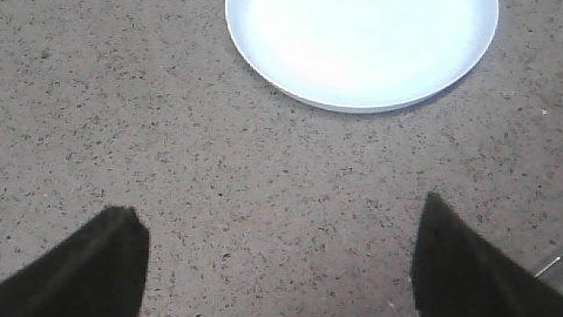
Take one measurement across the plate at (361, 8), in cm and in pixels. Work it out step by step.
Real span ≈ 18.1 cm
Opposite edges: (225, 10), (497, 10)
Span in the image = 497 - 225 = 272 px
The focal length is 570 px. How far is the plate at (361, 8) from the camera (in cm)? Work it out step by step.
Distance from the camera = focal length × real span / span in the image = 570 × 18.1 / 272 = 37.9 cm
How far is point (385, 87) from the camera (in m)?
0.369
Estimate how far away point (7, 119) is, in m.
0.380
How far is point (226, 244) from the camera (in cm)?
32.3
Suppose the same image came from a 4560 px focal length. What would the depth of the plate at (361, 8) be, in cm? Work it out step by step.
Distance from the camera = focal length × real span / span in the image = 4560 × 18.1 / 272 = 303.4 cm
